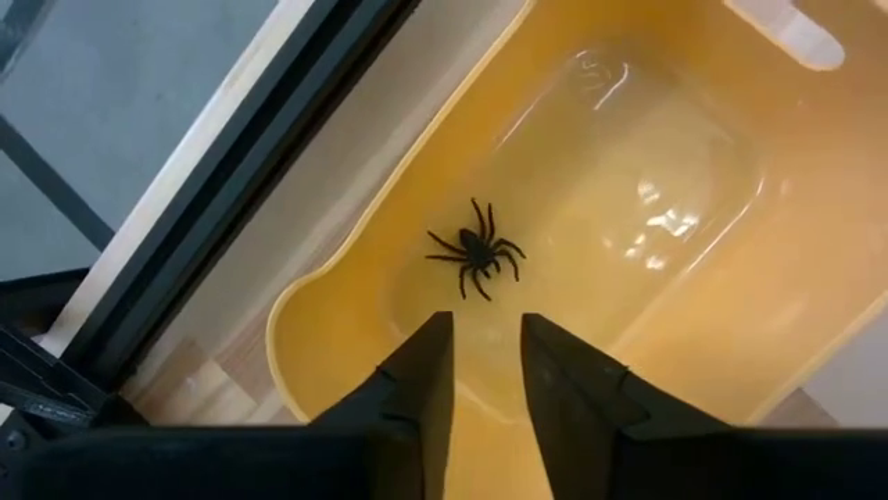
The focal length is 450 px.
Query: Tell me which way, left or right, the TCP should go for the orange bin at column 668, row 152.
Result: Right
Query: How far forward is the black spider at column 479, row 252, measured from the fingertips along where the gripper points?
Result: 5 centimeters
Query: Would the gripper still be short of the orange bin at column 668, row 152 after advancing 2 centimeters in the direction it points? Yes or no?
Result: Yes
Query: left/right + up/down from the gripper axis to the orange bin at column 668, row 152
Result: 6 centimeters to the right and 4 centimeters up
